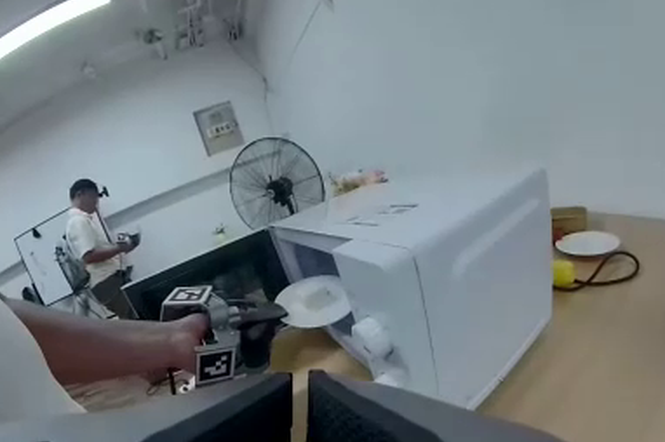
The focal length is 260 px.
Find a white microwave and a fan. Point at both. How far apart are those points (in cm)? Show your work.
White microwave: at (441, 265), depth ≈ 19.1 cm
Fan: at (274, 174), depth ≈ 189.4 cm
Offset across the image ≈ 58.6 cm
Depth offset = 189.4 - 19.1 = 170.3 cm
Distance = √(offset across the image² + depth offset²) = √(58.6² + 170.3²) = 180.1 cm
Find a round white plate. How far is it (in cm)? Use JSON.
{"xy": [317, 301], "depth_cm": 47.0}
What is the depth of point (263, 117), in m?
2.915
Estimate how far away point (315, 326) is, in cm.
41.8
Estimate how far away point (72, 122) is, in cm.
224.7
